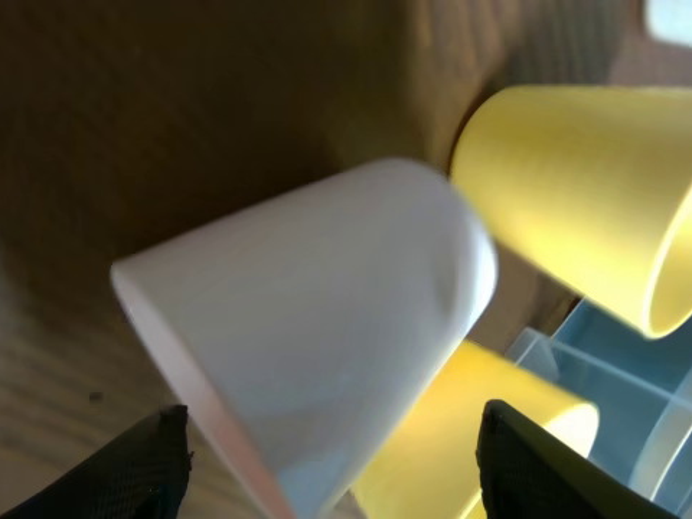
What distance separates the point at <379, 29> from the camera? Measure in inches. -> Roughly 5.6 in.
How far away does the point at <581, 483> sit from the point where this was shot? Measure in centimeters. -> I'd say 6.2 cm.
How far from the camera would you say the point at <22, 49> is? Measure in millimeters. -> Around 93 mm.
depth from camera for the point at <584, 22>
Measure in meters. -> Approximately 0.203 m.
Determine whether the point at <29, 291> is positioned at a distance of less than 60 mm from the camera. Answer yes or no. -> No
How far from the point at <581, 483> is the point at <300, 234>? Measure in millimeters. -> It's about 69 mm.
